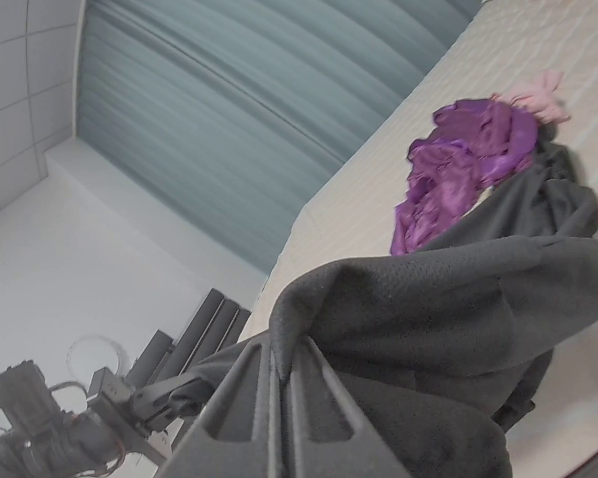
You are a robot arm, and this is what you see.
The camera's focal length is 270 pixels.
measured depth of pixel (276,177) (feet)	6.9
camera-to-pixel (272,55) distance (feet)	4.7
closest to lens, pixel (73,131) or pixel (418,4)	pixel (418,4)
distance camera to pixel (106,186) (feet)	7.9
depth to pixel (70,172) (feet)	7.3
